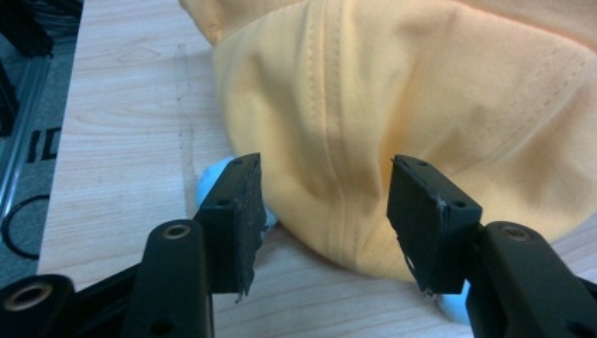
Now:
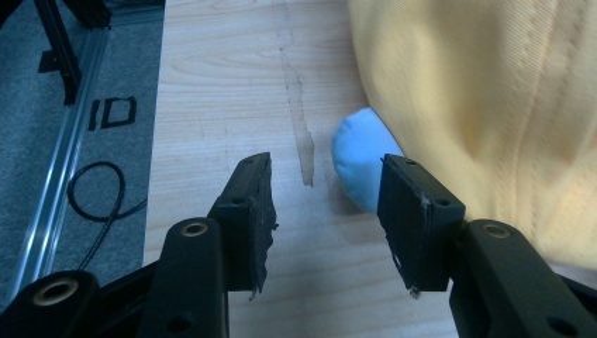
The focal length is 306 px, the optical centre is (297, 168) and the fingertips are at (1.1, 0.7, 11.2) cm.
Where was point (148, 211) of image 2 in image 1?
[41, 257]
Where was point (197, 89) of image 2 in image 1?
[98, 138]
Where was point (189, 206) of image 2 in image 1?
[81, 248]
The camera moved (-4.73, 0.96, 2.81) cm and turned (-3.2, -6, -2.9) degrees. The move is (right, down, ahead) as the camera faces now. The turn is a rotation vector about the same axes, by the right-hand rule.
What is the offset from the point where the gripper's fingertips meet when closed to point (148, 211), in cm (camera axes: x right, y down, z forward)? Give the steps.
Match in image 1: (41, 257)
Lens distortion: small
With the camera's turn undone = (41, 257) rotated by (3.2, 6, 2.9) degrees = (91, 222)
Parallax in x = 91 − 148 = -57 px
Pixels from centre = 91 − 297 = -206 px
Depth = (focal length × move right − pixels from centre × move ahead) ÷ parallax = (306 × (-4.73) − (-206) × 2.81) ÷ (-57) = (-1447.38 − (-578.86)) ÷ (-57) = -868.52 ÷ (-57) = 15.2 cm
Right of the camera = (x − centre x) × depth ÷ focal length = (148 − 297) × 15.2 ÷ 306 = -7.4 cm
Down from the camera = (y − centre y) × depth ÷ focal length = (211 − 168) × 15.2 ÷ 306 = 2.1 cm
Offset = (right, down, depth) − fingertips = (-7.4, 2.1, 15.2) − (1.1, 0.7, 11.2) = (-8.5, 1.4, 4.0) cm
Would the fingertips close on that exact spot? no
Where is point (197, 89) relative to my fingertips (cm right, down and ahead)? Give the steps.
Match in image 1: (98, 138)
Lens distortion: small
With the camera's turn undone = (98, 138) rotated by (3.2, 6, 2.9) degrees = (142, 114)
Parallax in x = 142 − 197 = -55 px
Pixels from centre = 142 − 297 = -155 px
Depth = (focal length × move right − pixels from centre × move ahead) ÷ parallax = (306 × (-4.73) − (-155) × 2.81) ÷ (-55) = (-1447.38 − (-435.55)) ÷ (-55) = -1011.83 ÷ (-55) = 18.4 cm
Right of the camera = (x − centre x) × depth ÷ focal length = (197 − 297) × 18.4 ÷ 306 = -6.0 cm
Down from the camera = (y − centre y) × depth ÷ focal length = (89 − 168) × 18.4 ÷ 306 = -4.8 cm
Offset = (right, down, depth) − fingertips = (-6.0, -4.8, 18.4) − (1.1, 0.7, 11.2) = (-7.1, -5.5, 7.2) cm
Would the fingertips close on that exact spot? no
